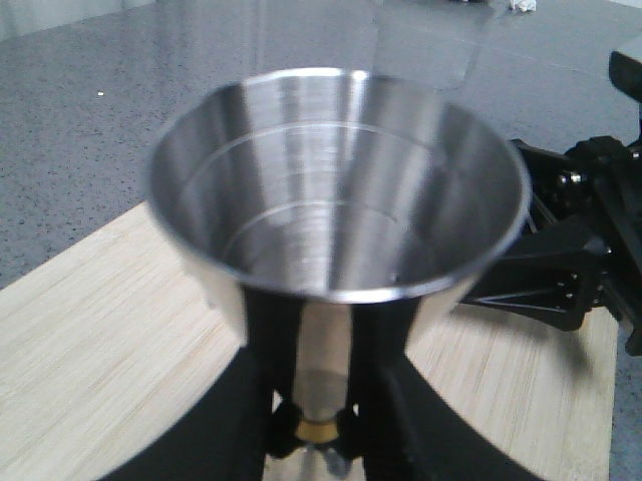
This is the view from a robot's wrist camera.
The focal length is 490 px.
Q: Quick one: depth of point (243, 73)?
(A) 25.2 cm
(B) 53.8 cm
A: (B) 53.8 cm
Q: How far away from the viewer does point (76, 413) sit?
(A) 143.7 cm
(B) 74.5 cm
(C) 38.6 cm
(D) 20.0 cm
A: (D) 20.0 cm
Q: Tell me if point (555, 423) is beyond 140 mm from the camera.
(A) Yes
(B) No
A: (A) Yes
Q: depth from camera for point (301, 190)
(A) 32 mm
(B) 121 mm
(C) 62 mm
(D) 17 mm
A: (B) 121 mm
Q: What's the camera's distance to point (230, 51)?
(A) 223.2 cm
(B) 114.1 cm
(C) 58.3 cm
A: (C) 58.3 cm
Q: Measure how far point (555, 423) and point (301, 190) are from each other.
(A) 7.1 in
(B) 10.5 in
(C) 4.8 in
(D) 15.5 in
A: (A) 7.1 in
